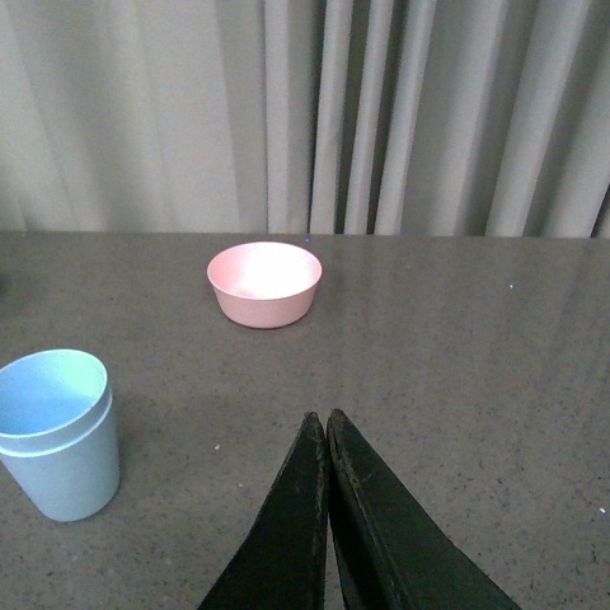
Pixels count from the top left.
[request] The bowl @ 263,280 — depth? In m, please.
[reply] 0.593 m
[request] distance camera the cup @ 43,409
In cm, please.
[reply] 34.9 cm
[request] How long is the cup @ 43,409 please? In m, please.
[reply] 0.114 m
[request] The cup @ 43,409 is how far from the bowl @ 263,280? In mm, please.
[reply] 302 mm
